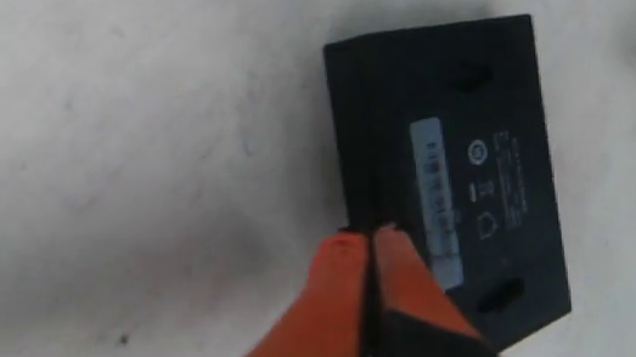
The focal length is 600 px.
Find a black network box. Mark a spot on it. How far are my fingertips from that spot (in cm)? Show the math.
Where the fingertips would meet: at (374, 270), depth ≈ 12.0 cm
Black network box: at (438, 105), depth ≈ 13.5 cm
Forward = object depth - fingertip depth = 13.5 - 12.0 = 1.5 cm
Right of the fingertips ≈ 1.5 cm
Down from the fingertips ≈ -3.3 cm
Distance = √(forward² + right² + down²) = √(1.5² + 1.5² + (-3.3)²) = 3.9 cm
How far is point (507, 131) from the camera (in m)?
0.15
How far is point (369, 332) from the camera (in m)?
0.10
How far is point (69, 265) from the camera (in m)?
0.12
